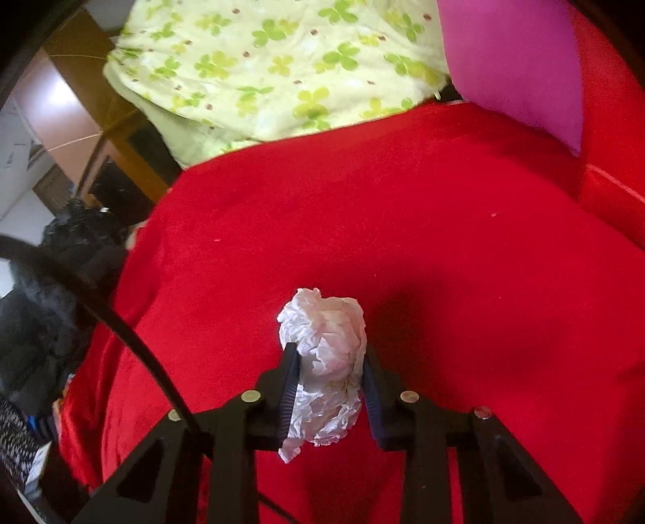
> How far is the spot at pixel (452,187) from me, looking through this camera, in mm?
196
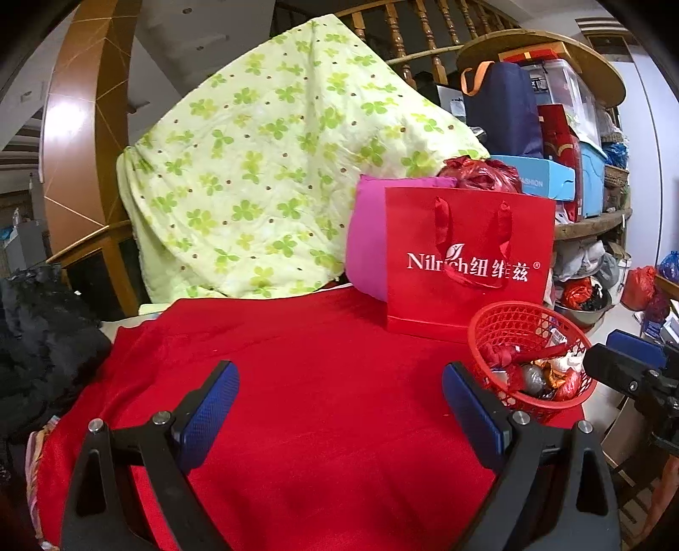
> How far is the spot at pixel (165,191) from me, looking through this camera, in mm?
885
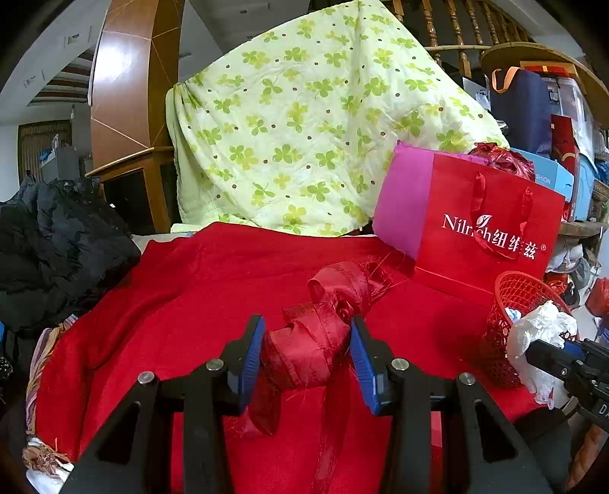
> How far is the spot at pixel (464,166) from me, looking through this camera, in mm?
395
